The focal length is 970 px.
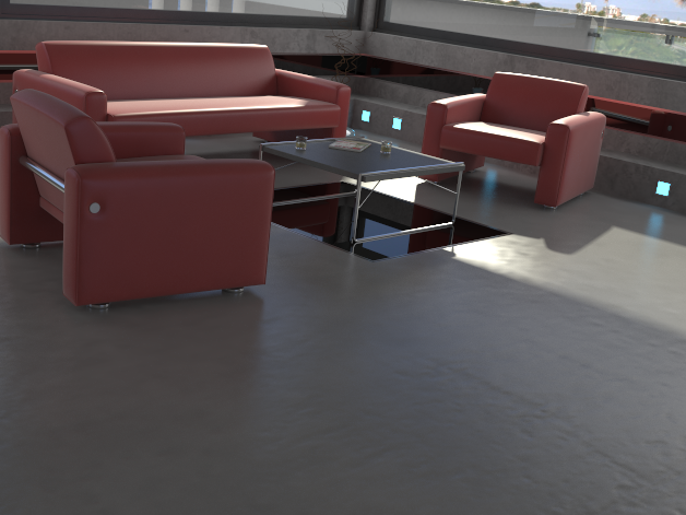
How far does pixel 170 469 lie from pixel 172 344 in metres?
1.06

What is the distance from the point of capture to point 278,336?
4401 mm

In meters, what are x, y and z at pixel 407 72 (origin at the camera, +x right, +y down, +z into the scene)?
(0.67, -1.92, 10.18)

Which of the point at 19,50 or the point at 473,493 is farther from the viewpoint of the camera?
the point at 19,50

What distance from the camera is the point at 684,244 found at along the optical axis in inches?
272

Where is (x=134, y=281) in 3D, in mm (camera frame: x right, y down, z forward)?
(-973, 112, 4484)

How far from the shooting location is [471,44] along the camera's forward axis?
972cm

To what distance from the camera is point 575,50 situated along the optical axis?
8973 millimetres

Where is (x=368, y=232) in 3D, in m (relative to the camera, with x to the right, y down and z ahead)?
(0.16, -0.16, 6.32)

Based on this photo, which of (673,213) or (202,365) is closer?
(202,365)

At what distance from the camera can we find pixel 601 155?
8357mm

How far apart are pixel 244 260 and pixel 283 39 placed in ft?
17.6

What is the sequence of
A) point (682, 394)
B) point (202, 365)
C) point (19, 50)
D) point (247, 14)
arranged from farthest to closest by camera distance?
point (247, 14)
point (19, 50)
point (682, 394)
point (202, 365)

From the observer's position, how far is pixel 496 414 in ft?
12.7

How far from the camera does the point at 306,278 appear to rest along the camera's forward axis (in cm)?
525

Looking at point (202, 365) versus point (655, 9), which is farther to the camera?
point (655, 9)

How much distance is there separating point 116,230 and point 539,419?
201cm

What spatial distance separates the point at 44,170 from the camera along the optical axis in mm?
4750

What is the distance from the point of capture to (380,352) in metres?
4.35

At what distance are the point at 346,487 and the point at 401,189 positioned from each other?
4.65 metres

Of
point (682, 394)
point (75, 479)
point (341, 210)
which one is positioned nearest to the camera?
point (75, 479)

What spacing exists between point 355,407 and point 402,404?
20cm

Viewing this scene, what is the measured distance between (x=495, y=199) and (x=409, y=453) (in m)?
4.44
